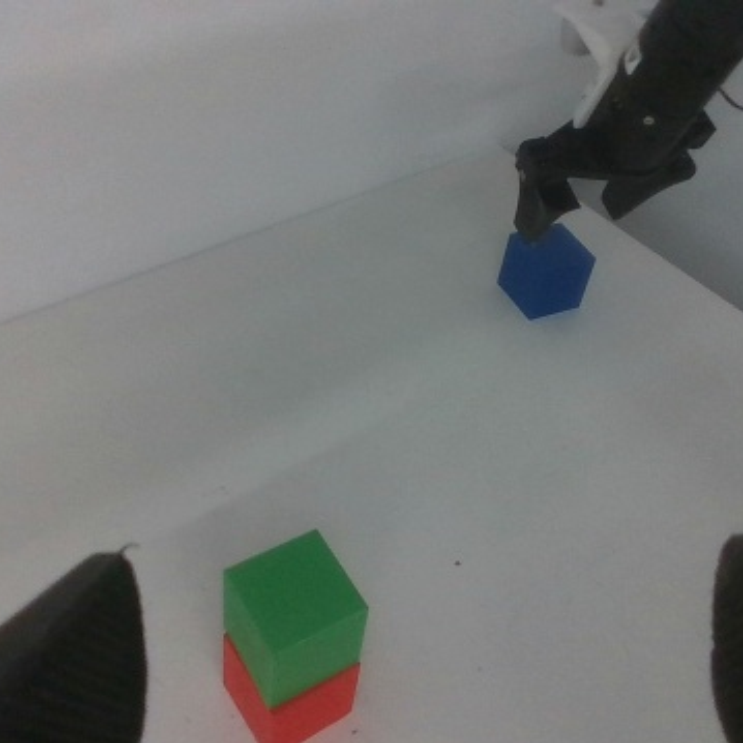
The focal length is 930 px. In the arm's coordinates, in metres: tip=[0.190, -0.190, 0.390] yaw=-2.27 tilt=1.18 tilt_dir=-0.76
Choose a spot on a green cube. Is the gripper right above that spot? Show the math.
Green cube: pixel (294, 607)
Spot straight below the gripper: below the image
Error right in the image ≈ -0.017 m
Error up in the image ≈ 0.165 m
Image right, in the arm's axes = (cos(yaw), sin(yaw)) = (cos(-2.27), sin(-2.27)) = (-0.644, -0.765)
Image up, in the arm's axes = (-sin(yaw), cos(yaw)) = (0.765, -0.644)
Move = error right · image right + error up · image up = -0.017 · (-0.644, -0.765) + 0.165 · (0.765, -0.644) = (0.137, -0.093) m
New position = tip + move = (0.190, -0.190) + (0.137, -0.093) = (0.327, -0.283) m
Distance to move = √(0.137² + (-0.093)²) = 0.166 m
Lined up (within 0.02 m)? 0.166 ≥ 0.02, so no
